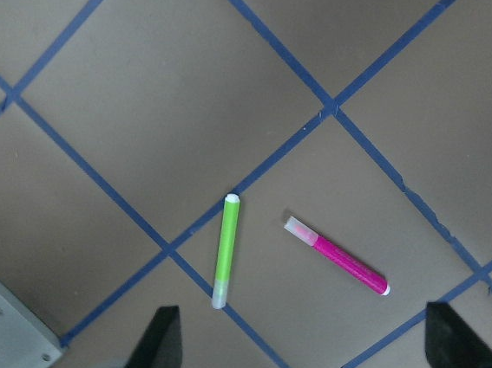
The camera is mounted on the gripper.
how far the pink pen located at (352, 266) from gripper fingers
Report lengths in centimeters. About 27.4 centimetres.
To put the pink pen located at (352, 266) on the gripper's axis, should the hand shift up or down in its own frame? Down.
